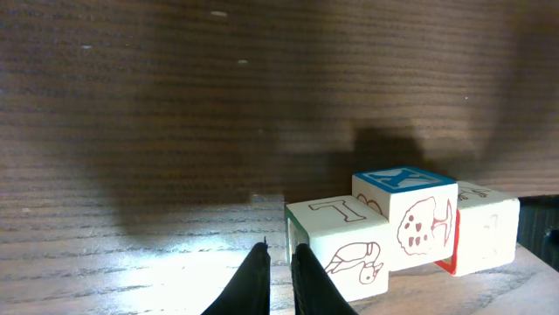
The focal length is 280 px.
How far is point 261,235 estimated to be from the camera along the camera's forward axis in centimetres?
11.9

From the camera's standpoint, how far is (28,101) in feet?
0.292

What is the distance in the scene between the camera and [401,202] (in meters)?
0.098

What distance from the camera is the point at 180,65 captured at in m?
0.099

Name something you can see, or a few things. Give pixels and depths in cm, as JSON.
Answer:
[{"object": "bird block", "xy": [336, 249], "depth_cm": 9.2}, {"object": "dog block", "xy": [486, 229], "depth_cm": 10.7}]

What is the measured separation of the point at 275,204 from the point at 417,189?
0.054m

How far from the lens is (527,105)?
14.4 centimetres

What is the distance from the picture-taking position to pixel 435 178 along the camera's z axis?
0.109 metres

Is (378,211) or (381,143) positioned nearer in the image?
(378,211)

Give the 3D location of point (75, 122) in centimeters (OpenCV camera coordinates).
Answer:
(-6.8, -1.2, 9.3)

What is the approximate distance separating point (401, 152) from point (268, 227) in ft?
0.225

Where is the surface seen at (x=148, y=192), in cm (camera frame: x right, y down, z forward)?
(-4.9, 1.2, 10.4)

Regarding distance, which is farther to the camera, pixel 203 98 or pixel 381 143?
pixel 381 143

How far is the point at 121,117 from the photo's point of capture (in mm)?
97

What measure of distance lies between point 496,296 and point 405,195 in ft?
0.421

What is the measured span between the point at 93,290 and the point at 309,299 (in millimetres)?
91

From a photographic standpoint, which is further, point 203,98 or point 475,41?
point 475,41

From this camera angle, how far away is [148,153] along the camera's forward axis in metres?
0.101
